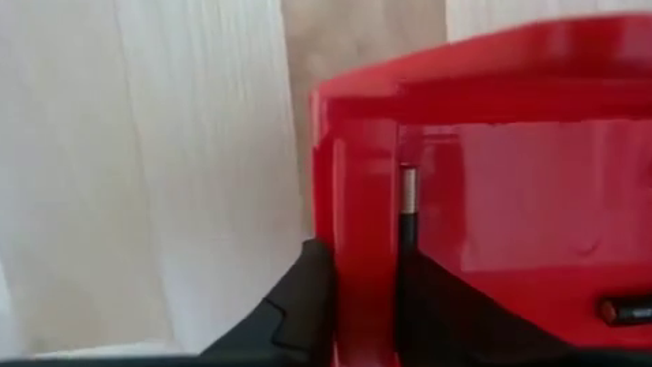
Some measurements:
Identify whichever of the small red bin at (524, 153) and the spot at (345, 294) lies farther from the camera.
The small red bin at (524, 153)
